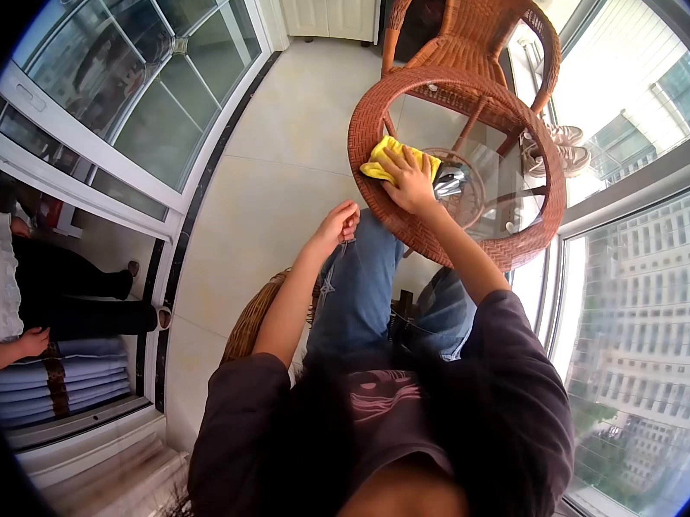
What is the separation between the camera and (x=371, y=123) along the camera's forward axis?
0.520m

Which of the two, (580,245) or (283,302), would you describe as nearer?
(283,302)

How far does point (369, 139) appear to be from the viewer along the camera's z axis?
513 millimetres

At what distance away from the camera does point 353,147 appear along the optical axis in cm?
51.1

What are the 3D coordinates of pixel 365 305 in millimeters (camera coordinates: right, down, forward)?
(39, 93, 514)

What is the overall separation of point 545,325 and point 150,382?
160.7 cm

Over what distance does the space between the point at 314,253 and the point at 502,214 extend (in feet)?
2.225

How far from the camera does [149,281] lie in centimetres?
104.0

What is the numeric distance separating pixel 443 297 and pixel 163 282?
1.148 meters

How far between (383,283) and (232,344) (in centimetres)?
30.8

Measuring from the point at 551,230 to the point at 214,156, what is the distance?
1349 millimetres

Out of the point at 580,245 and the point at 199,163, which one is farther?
the point at 199,163

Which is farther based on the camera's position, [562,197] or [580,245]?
[580,245]

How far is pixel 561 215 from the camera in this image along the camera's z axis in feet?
1.557

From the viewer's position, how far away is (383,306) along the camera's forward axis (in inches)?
20.90

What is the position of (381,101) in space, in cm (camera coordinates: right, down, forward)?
(7.7, -35.8, 52.5)

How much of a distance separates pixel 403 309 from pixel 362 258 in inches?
6.50

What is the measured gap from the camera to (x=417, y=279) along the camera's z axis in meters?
1.244

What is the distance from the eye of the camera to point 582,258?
2.099ft

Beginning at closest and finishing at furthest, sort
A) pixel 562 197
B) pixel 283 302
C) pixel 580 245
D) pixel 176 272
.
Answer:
pixel 283 302, pixel 562 197, pixel 580 245, pixel 176 272

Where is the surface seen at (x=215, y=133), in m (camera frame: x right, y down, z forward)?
(-0.644, -0.598, 1.076)

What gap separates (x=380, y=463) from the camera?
0.137 metres

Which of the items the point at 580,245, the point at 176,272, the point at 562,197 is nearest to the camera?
the point at 562,197
